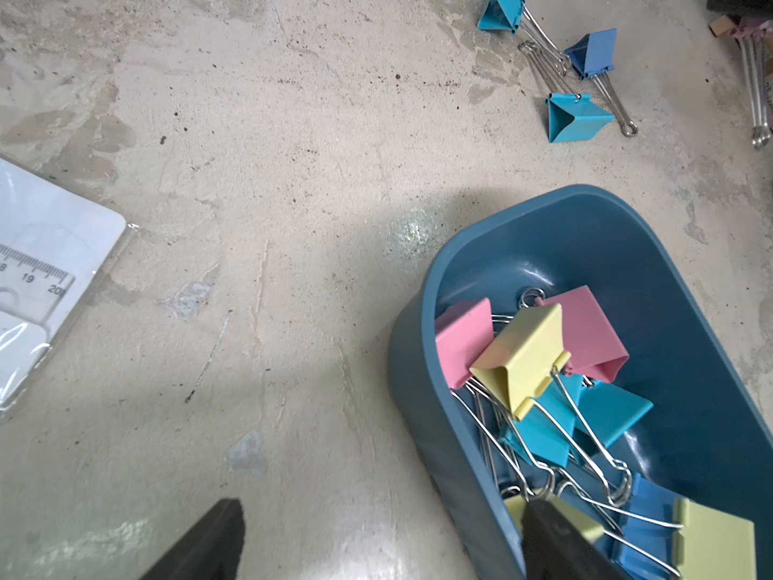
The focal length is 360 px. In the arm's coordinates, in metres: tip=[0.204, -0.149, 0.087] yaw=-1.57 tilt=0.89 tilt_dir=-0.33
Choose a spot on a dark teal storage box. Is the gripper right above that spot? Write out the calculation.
Dark teal storage box: at (570, 240)
Spot straight below the gripper: (332, 494)
Error right in the picture: about 0.126 m
Error up in the picture: about 0.126 m
Picture right, in the arm's axes = (cos(yaw), sin(yaw)) = (cos(-1.57), sin(-1.57)) = (0.001, -1.000)
Picture up, in the arm's axes = (-sin(yaw), cos(yaw)) = (1.000, 0.001)
Move = error right * picture right + error up * picture up = 0.126 * (0.001, -1.000) + 0.126 * (1.000, 0.001) = (0.126, -0.126) m
Goal = tip + move = (0.204, -0.149) + (0.126, -0.126) = (0.330, -0.275) m
Length of the move = sqrt(0.126^2 + (-0.126)^2) = 0.178 m
Lined up (within 0.02 m)? 0.178 >= 0.02, so no
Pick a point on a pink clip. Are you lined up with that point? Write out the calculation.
Pink clip: at (466, 320)
Spot straight below the gripper: (332, 494)
Error right in the picture: about 0.056 m
Error up in the picture: about 0.073 m
Picture right, in the arm's axes = (cos(yaw), sin(yaw)) = (cos(-1.57), sin(-1.57)) = (0.001, -1.000)
Picture up, in the arm's axes = (-sin(yaw), cos(yaw)) = (1.000, 0.001)
Move = error right * picture right + error up * picture up = 0.056 * (0.001, -1.000) + 0.073 * (1.000, 0.001) = (0.073, -0.056) m
Goal = tip + move = (0.204, -0.149) + (0.073, -0.056) = (0.277, -0.205) m
Length of the move = sqrt(0.073^2 + (-0.056)^2) = 0.092 m
Lined up (within 0.02 m)? 0.092 >= 0.02, so no
